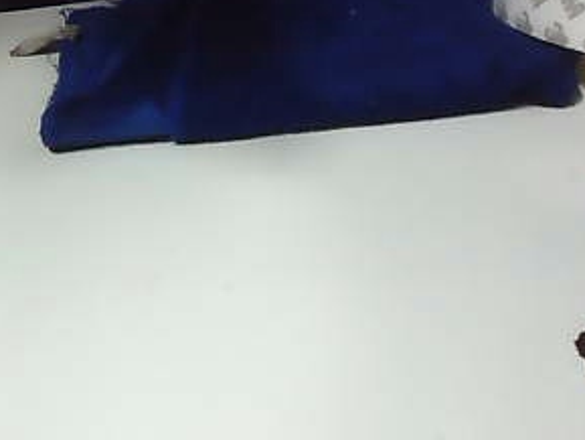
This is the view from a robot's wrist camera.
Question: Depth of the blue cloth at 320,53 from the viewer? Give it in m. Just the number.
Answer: 0.369

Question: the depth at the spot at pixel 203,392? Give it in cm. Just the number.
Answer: 21.7

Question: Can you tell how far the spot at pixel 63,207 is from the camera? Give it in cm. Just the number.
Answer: 31.5

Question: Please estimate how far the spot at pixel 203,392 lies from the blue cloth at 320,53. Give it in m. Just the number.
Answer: 0.188

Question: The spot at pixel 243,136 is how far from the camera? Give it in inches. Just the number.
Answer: 13.6

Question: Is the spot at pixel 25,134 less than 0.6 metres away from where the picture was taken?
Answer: yes

